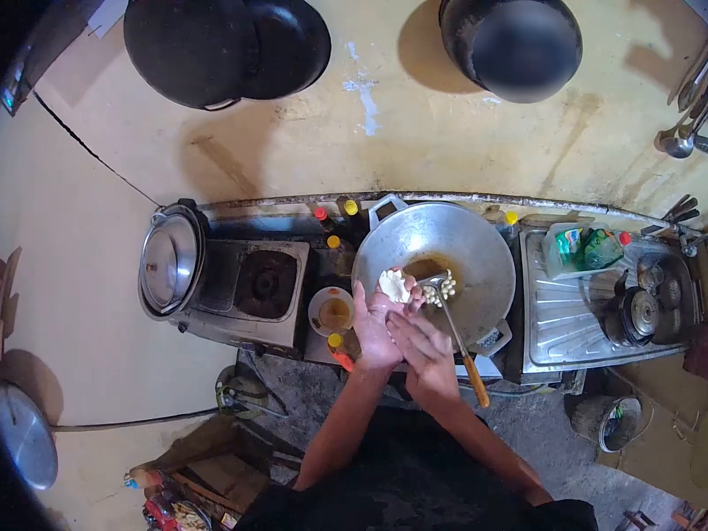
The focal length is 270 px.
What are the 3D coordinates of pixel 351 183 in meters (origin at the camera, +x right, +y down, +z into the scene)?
(-0.008, -0.213, 0.692)

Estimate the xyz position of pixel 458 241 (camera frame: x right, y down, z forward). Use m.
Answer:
(0.276, -0.065, 0.687)

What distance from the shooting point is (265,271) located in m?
0.863

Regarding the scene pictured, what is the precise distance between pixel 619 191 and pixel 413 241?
612 mm

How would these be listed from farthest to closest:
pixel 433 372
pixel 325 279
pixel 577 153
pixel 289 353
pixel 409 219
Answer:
pixel 325 279
pixel 289 353
pixel 409 219
pixel 577 153
pixel 433 372

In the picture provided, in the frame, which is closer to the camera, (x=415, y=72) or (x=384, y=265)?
(x=415, y=72)

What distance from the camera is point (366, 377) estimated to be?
0.364 metres

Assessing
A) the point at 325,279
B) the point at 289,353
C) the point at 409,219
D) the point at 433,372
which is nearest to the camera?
the point at 433,372

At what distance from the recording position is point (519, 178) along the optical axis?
0.539 m

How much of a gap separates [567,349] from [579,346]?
0.044 meters

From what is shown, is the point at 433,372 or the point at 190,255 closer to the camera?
the point at 433,372

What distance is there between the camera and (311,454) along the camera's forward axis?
34.4cm

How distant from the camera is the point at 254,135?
21.62 inches

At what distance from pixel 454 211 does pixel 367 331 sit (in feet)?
1.488

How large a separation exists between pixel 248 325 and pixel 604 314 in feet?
3.638

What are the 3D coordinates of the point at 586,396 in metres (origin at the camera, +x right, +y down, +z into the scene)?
(1.207, 0.712, 0.921)

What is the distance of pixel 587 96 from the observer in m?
0.263

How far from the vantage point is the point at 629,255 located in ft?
1.837

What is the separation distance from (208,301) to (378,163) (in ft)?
2.418

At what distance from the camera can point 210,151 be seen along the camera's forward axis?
0.592 meters

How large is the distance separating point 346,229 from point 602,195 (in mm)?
741

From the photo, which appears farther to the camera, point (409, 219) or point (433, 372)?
point (409, 219)

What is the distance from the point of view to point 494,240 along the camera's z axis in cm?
62.0
